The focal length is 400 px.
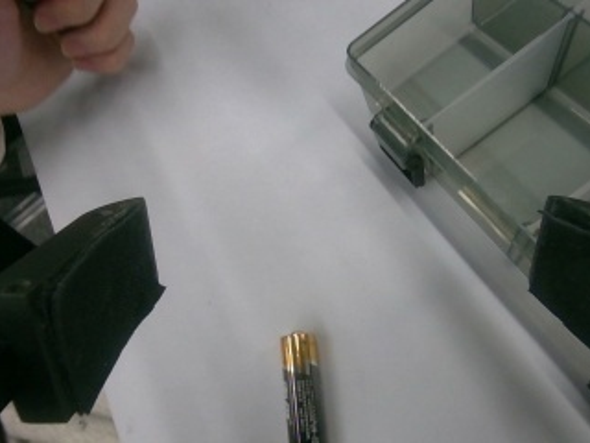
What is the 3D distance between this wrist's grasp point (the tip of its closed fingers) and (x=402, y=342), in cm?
6.7

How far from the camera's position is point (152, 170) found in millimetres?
233

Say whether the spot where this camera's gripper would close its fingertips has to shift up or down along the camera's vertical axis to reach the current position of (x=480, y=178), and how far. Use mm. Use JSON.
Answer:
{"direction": "up", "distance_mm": 25}

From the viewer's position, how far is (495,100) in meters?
0.147

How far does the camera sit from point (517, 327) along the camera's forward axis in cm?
14.3

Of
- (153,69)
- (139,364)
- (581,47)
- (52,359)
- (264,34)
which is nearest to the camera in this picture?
(52,359)

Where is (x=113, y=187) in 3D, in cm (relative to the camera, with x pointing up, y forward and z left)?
(2.0, 24.1, 10.7)

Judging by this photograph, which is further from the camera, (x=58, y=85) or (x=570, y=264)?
(x=58, y=85)

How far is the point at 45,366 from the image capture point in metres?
0.061

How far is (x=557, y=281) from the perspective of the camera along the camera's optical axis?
8.2 cm

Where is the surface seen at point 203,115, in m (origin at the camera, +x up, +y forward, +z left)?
(0.061, 0.232, 0.052)

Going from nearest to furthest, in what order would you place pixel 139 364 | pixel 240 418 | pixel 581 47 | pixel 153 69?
pixel 581 47, pixel 240 418, pixel 139 364, pixel 153 69

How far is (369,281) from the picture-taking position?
16.8 centimetres

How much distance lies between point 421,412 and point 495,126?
0.391ft

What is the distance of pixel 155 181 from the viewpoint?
230 millimetres

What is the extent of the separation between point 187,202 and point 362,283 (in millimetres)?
105

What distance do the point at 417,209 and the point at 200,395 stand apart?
12.6 centimetres

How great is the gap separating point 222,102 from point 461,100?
140 mm

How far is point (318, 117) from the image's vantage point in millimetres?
204

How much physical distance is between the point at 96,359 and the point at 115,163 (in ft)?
0.654

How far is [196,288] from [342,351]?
3.07 inches

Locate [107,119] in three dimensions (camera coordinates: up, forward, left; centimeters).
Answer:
(6.6, 26.2, 12.0)

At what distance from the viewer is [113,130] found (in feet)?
0.843

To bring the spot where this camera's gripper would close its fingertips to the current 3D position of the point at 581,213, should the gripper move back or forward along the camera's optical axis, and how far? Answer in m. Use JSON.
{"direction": "back", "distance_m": 0.037}

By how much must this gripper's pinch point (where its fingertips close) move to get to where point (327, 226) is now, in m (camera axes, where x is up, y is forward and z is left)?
(0.004, 0.071, -0.001)

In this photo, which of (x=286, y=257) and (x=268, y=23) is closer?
(x=286, y=257)
